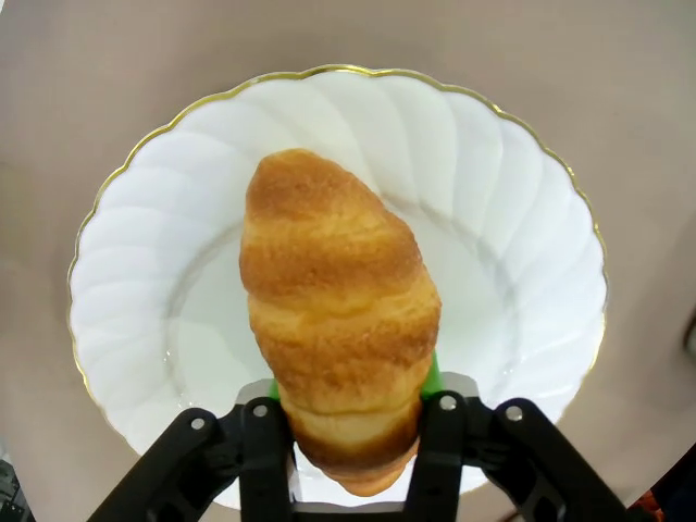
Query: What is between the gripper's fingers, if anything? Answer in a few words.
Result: A golden-brown croissant
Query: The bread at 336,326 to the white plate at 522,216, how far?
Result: ~7.5cm
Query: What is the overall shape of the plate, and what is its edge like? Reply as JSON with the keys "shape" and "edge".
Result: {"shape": "round", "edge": "scalloped"}
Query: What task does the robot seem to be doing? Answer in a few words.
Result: Picking up or placing a croissant
